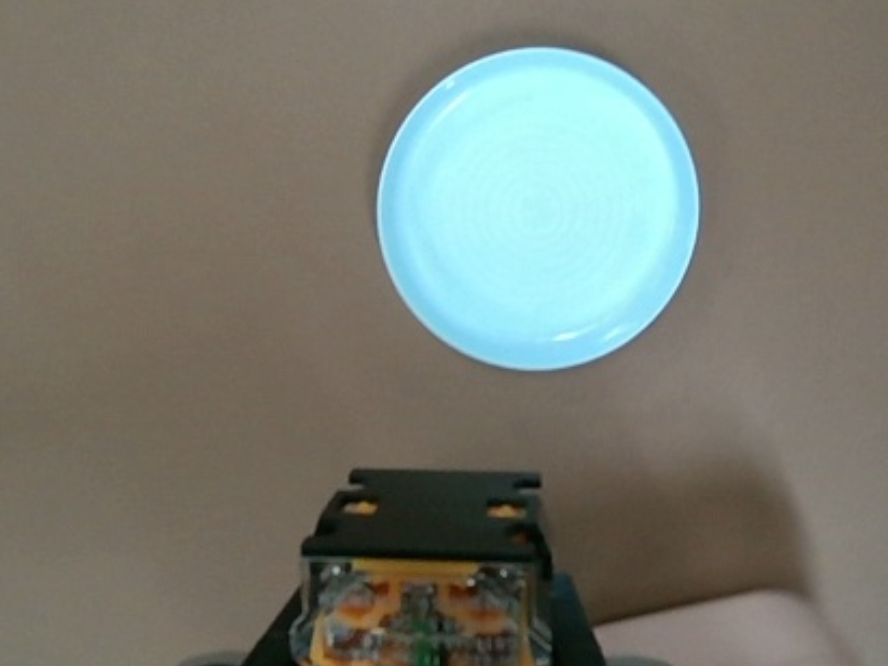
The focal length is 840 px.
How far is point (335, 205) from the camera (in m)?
0.502
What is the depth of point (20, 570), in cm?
56.7
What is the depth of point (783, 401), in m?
0.532
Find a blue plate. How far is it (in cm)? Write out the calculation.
Location: (537, 205)
Edges: (423, 324), (652, 95)
Span in the image = √((652 - 423)² + (324 - 95)²) = 324 px
True span ≈ 18.7 cm
Distance from the camera = focal length · true span / span in the image = 840 · 18.7 / 324 = 48.5 cm
